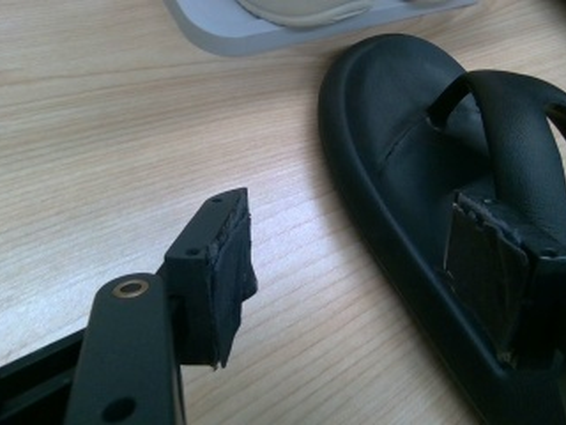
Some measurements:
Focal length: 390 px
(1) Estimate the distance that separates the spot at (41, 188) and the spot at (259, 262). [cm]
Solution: ~8.5 cm
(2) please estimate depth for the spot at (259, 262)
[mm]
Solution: ~157 mm
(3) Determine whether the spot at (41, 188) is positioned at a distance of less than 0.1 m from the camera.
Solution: No
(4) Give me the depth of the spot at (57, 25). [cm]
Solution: ~17.9 cm
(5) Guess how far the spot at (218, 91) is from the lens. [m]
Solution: ~0.187 m
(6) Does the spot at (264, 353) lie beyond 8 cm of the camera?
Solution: Yes
